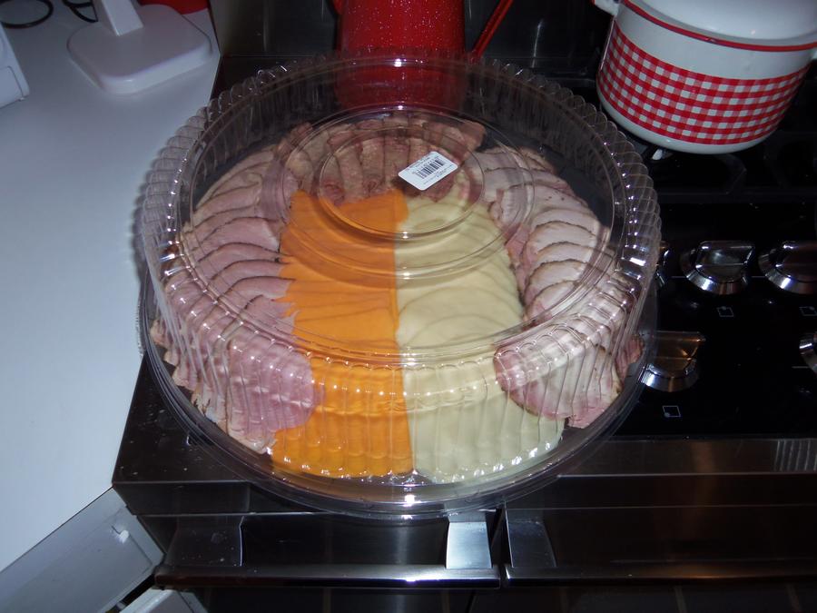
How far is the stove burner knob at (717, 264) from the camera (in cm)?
63.1
